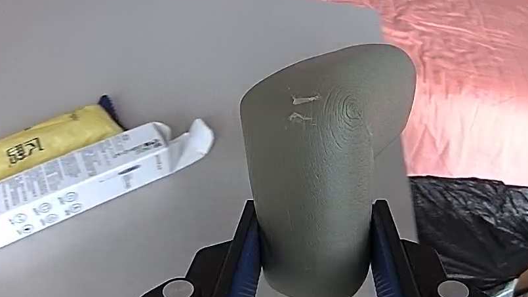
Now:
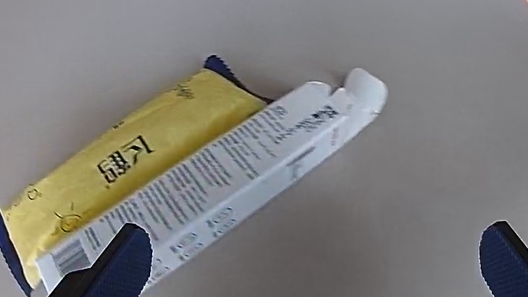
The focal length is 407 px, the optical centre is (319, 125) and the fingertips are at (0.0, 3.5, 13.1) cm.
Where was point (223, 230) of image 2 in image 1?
[73, 210]
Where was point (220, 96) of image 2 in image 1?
[96, 122]
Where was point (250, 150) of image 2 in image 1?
[97, 158]
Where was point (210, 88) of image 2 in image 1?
[92, 116]
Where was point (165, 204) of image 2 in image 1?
[37, 181]
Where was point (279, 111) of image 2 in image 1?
[125, 137]
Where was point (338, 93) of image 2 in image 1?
[183, 135]
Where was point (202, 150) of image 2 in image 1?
[69, 153]
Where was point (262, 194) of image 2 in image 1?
[102, 190]
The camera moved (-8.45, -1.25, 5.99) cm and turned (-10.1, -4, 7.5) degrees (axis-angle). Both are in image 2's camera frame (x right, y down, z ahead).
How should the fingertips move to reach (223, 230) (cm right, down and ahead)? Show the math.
In image 1: (73, 210)
Lens distortion: too large to triangulate
Estimated depth ≈ 15.9 cm
Right of the camera ≈ -3.9 cm
Down from the camera ≈ 4.3 cm
Offset = (right, down, depth) − fingertips = (-3.9, 4.3, 15.9) − (0.0, 3.5, 13.1) = (-3.9, 0.8, 2.8) cm
Between the fingers? no
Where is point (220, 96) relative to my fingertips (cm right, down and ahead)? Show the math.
In image 1: (96, 122)
Lens distortion: too large to triangulate
Estimated depth ≈ 18.2 cm
Right of the camera = (x − centre x) × depth / focal length = (220 − 319) × 18.2 / 407 = -4.4 cm
Down from the camera = (y − centre y) × depth / focal length = (96 − 125) × 18.2 / 407 = -1.3 cm
Offset = (right, down, depth) − fingertips = (-4.4, -1.3, 18.2) − (0.0, 3.5, 13.1) = (-4.4, -4.8, 5.1) cm
Between the fingers? no
